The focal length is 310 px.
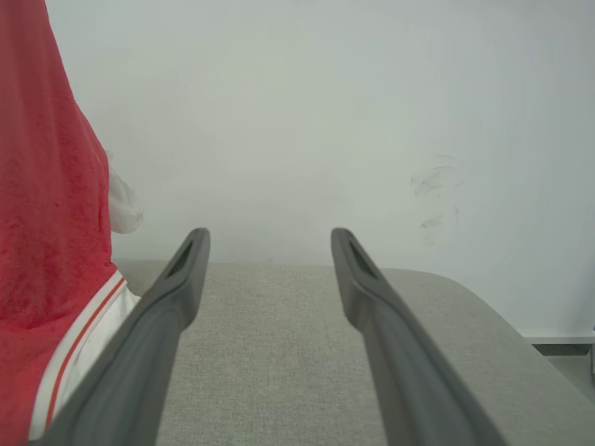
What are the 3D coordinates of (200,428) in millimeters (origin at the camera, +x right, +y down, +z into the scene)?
(-75, 161, 226)

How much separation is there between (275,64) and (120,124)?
33.1 centimetres

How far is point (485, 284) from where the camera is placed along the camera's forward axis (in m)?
0.774

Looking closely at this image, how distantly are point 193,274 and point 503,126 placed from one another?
2.431ft

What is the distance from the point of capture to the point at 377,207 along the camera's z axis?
0.677 m

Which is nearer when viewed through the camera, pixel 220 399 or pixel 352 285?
pixel 352 285

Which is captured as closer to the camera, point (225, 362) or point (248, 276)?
point (225, 362)

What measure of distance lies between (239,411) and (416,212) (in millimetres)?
571

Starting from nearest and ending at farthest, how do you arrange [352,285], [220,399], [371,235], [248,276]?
1. [352,285]
2. [220,399]
3. [248,276]
4. [371,235]

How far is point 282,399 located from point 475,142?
626 millimetres

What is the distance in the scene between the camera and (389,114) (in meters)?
0.612

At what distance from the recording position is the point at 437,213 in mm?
695

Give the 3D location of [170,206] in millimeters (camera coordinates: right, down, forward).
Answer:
(-278, -36, 636)

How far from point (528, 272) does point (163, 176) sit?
88.8 centimetres

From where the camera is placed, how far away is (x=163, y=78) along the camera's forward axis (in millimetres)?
550

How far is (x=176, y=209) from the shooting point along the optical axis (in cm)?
63.9

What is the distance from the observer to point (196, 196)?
633mm

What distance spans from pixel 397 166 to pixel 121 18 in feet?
1.986

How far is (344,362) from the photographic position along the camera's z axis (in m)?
0.310

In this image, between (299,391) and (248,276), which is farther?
(248,276)

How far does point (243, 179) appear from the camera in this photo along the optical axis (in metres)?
0.631

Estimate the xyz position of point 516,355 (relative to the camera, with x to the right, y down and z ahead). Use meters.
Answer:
(0.250, 0.152, 0.362)

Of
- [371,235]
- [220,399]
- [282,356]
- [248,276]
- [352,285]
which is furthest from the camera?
[371,235]
